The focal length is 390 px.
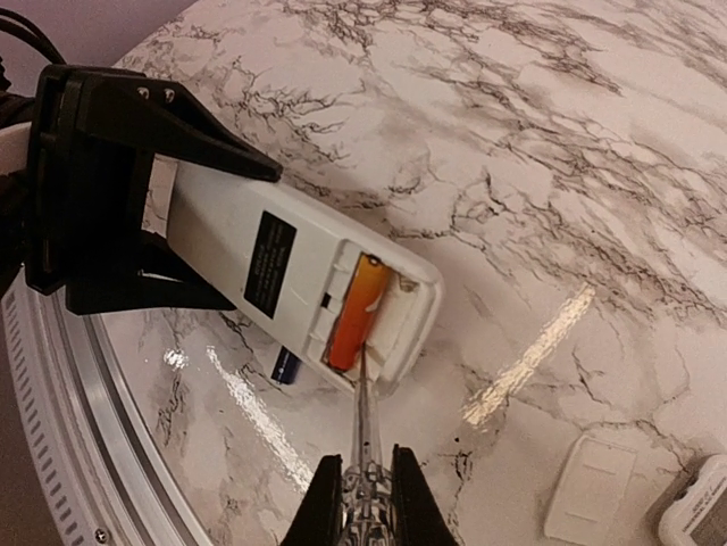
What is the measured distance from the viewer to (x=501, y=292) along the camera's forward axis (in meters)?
0.186

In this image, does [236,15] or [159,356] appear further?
[236,15]

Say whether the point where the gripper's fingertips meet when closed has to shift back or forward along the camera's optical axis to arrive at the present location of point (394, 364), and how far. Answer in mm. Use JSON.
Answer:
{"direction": "forward", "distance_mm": 30}

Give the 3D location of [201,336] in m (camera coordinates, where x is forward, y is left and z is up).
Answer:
(0.216, 0.090, -0.039)

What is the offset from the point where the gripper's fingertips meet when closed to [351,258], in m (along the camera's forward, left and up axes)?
(0.029, 0.003, 0.055)

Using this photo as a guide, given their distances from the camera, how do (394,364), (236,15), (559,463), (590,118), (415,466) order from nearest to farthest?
(415,466)
(394,364)
(559,463)
(590,118)
(236,15)

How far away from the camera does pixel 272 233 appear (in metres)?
0.135

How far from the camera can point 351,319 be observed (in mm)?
129

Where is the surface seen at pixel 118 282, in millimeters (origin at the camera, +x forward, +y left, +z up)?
(148, 101, -5)

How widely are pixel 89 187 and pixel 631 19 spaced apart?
435 mm

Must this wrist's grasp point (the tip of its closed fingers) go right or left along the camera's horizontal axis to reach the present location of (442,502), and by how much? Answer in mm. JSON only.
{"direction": "right", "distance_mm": 37}

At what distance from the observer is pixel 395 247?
12.0cm

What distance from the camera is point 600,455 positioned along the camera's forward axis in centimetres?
14.1

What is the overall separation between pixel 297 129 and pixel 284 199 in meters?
0.157

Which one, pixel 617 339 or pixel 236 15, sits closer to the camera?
pixel 617 339

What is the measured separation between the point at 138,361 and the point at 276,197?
0.164 m

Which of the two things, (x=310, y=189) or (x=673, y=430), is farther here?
(x=310, y=189)

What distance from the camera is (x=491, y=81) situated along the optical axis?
0.247 meters

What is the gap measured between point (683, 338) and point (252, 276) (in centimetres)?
21.0

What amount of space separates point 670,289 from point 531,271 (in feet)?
0.272

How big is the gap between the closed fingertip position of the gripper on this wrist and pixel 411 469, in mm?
19

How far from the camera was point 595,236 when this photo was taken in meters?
0.185

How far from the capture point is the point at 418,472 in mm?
79

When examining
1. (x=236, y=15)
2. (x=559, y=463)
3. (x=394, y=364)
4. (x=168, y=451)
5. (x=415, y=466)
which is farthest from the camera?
(x=236, y=15)

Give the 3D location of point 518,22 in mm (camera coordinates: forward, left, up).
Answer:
(272, -141, 214)

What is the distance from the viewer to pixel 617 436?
143 millimetres
